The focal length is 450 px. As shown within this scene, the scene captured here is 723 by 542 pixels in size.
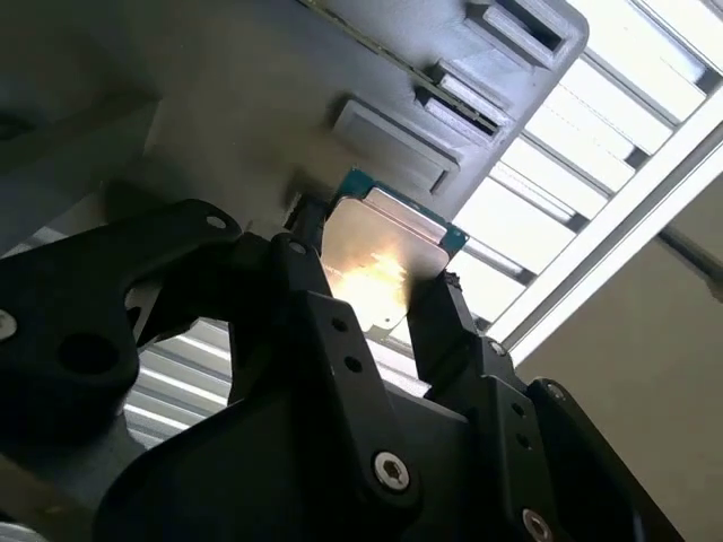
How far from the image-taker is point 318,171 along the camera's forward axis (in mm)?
210

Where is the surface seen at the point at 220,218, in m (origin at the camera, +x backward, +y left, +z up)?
(-0.109, 0.034, 0.013)

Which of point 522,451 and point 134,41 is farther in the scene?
point 134,41

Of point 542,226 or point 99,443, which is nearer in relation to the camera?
point 99,443

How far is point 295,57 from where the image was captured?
0.607 feet

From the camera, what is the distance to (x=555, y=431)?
4.01 inches

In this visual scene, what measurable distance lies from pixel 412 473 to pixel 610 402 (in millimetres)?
816

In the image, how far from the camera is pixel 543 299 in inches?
10.22

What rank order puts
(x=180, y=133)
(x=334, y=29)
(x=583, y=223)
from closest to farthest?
(x=334, y=29) → (x=180, y=133) → (x=583, y=223)

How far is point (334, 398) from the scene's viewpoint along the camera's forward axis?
0.227 feet

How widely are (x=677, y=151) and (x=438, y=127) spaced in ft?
0.391

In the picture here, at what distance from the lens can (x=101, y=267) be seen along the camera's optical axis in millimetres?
76

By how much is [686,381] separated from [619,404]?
106mm

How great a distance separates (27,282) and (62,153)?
8.3cm

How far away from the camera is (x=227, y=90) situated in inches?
7.55

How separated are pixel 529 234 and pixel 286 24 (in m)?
0.156

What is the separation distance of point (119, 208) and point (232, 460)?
197 millimetres

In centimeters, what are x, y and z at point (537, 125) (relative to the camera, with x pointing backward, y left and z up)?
(-20.7, -8.2, 6.7)

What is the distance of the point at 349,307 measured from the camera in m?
0.096

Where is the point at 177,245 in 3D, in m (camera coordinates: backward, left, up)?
(-0.094, 0.039, 0.005)

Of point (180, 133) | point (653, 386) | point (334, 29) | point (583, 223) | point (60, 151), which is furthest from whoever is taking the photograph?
point (653, 386)

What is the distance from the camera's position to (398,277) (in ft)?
0.478
